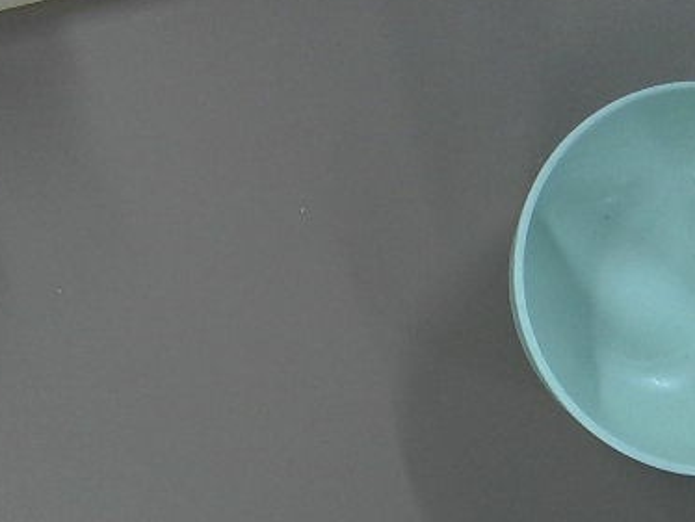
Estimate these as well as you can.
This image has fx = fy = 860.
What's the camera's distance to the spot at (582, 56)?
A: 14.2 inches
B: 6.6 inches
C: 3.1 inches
A
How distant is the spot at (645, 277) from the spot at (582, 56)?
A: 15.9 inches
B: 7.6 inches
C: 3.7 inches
C
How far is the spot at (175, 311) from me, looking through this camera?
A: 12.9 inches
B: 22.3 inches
A
